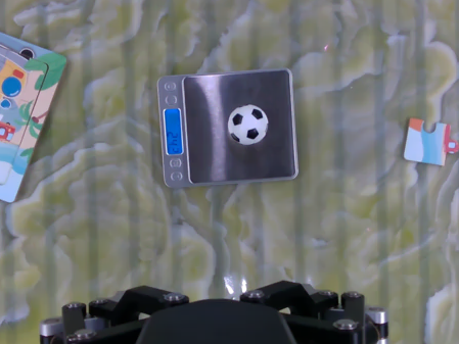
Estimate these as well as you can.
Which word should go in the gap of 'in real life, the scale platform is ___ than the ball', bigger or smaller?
bigger

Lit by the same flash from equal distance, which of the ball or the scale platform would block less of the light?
the ball

